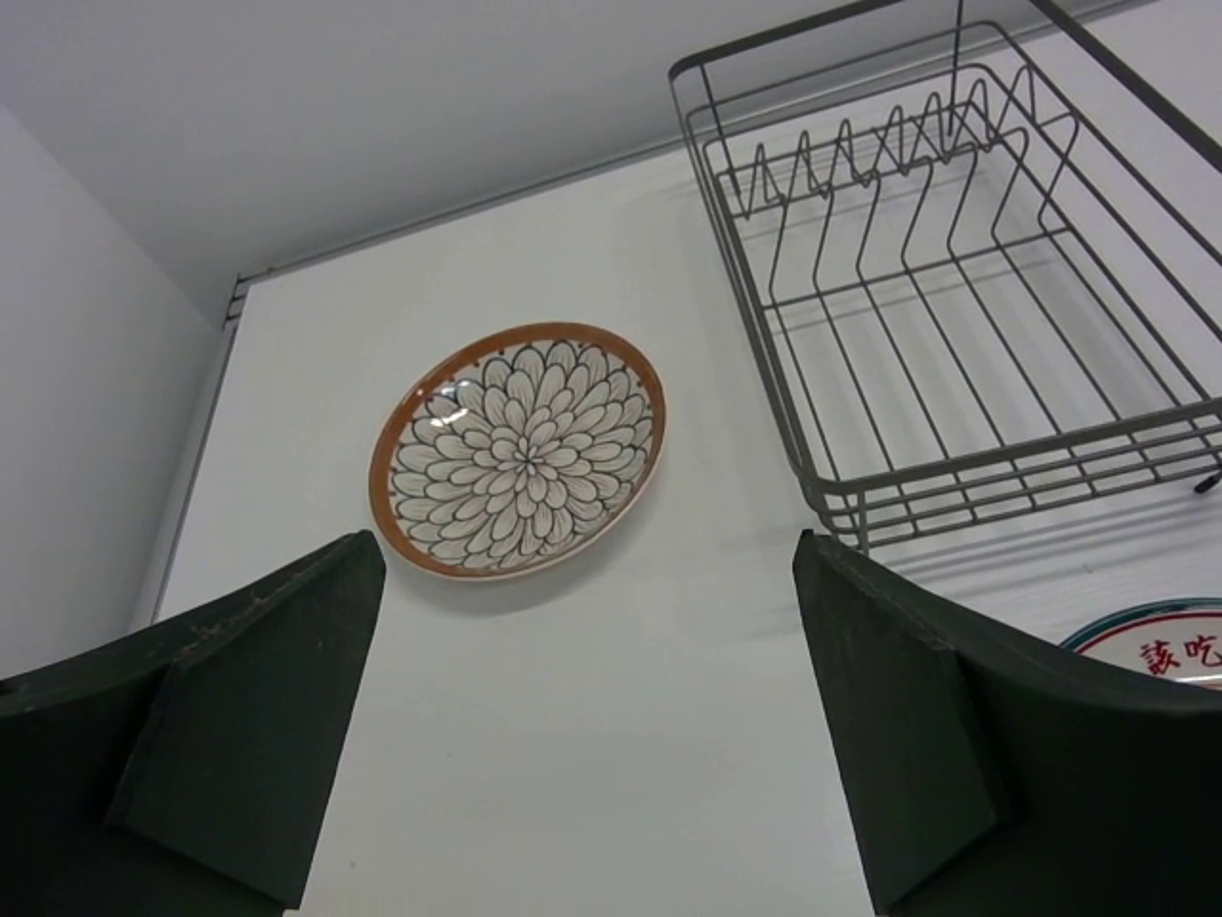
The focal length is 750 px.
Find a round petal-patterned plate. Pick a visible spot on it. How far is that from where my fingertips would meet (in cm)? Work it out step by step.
Where the fingertips would meet: at (584, 553), depth ≈ 14.9 cm
Round petal-patterned plate: at (524, 444), depth ≈ 52.0 cm
Ahead = object depth - fingertip depth = 52.0 - 14.9 = 37.1 cm
Right of the fingertips ≈ -5.9 cm
Down from the fingertips ≈ -2.9 cm
Total distance = sqrt(ahead^2 + right^2 + down^2) = sqrt(37.1^2 + (-5.9)^2 + (-2.9)^2) = 37.7 cm
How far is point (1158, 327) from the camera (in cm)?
45.3
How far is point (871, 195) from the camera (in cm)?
59.2
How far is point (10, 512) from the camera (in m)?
0.567
